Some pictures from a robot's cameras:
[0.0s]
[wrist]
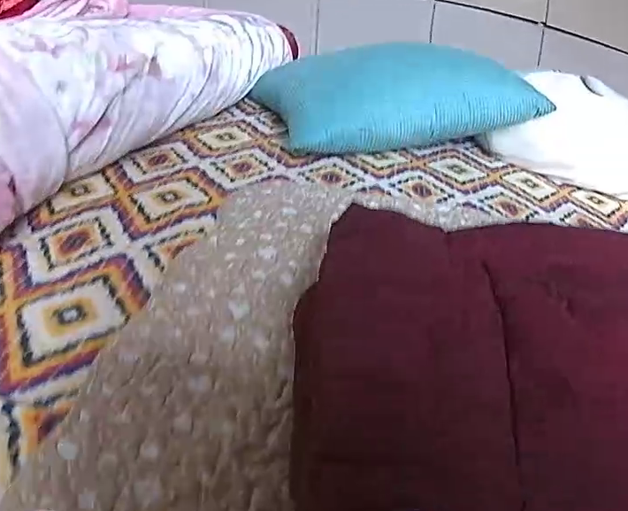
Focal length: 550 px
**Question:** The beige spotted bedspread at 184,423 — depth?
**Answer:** I'd estimate 0.311 meters.

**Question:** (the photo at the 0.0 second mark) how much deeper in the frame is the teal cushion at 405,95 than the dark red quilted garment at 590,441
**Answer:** The teal cushion at 405,95 sits 0.548 meters further back.

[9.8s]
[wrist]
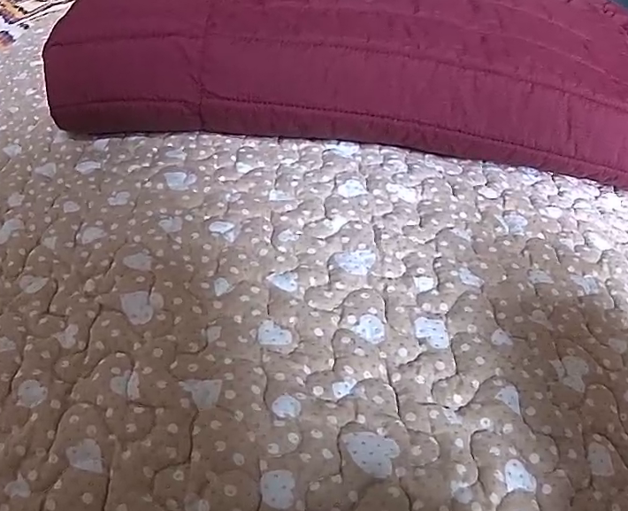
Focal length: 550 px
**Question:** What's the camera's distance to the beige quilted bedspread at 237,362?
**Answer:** I'd estimate 0.188 meters.

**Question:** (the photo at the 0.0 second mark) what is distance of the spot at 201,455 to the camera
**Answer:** Approximately 0.291 meters.

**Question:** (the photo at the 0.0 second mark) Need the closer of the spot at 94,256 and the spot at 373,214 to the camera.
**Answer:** Looks like the spot at 373,214.

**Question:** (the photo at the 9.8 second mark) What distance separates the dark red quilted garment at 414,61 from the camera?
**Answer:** It's about 0.269 meters away.

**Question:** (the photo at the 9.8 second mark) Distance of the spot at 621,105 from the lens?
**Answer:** 0.274 meters, roughly.

